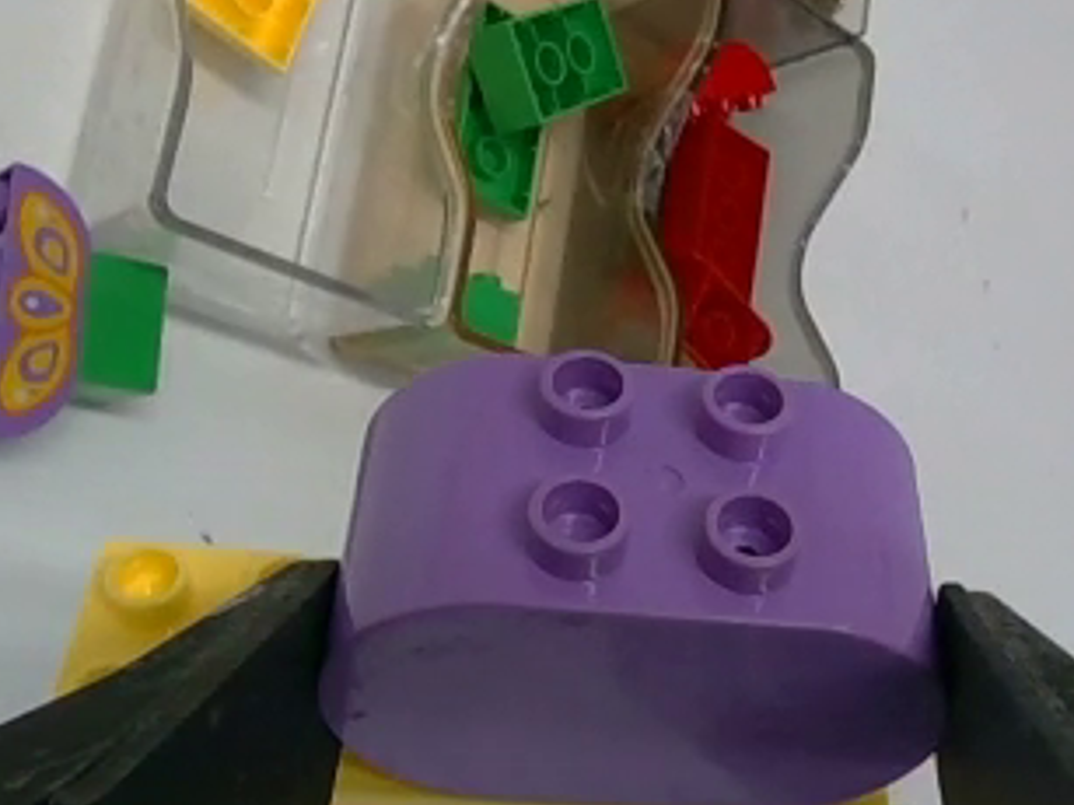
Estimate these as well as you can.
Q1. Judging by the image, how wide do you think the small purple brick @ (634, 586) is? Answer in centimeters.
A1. The small purple brick @ (634, 586): about 5.6 cm.

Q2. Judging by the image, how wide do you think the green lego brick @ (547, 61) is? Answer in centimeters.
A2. The green lego brick @ (547, 61): about 3.2 cm.

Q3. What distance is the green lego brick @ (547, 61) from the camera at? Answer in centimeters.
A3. I'd estimate 42.2 cm.

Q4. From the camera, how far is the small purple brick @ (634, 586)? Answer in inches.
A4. Maybe 5.0 in.

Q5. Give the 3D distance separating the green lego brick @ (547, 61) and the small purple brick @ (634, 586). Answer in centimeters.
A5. Approximately 32.7 cm.

